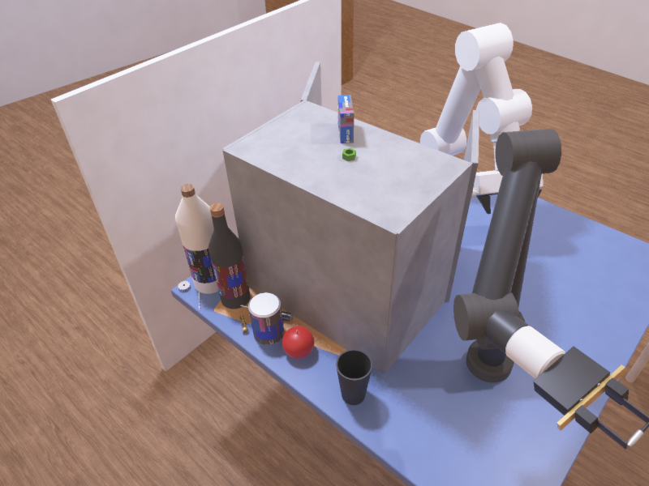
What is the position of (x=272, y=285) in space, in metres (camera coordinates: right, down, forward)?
(-0.129, 0.105, 1.289)

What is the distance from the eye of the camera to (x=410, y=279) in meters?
1.042

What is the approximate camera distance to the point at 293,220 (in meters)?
1.069

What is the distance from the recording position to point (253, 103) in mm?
1650

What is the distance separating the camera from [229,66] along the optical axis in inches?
59.54

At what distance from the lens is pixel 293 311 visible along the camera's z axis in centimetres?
129.3

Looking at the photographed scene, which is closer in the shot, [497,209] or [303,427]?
[497,209]

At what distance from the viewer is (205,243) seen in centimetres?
125.3

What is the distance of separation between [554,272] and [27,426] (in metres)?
1.743

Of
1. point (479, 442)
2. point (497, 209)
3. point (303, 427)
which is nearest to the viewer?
point (497, 209)

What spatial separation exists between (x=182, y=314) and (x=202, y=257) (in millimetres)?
643

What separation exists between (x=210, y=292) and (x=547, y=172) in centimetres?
85.9

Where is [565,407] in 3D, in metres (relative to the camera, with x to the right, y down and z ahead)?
(0.324, 0.222, 0.707)

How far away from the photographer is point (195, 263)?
4.242 feet

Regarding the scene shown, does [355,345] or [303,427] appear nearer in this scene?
[355,345]

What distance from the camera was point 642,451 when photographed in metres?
1.656

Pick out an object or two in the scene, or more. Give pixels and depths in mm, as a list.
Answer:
- bottle (196,238): 1234 mm
- can (266,318): 1170 mm
- cup (354,369): 1124 mm

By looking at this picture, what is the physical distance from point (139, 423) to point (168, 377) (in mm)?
185
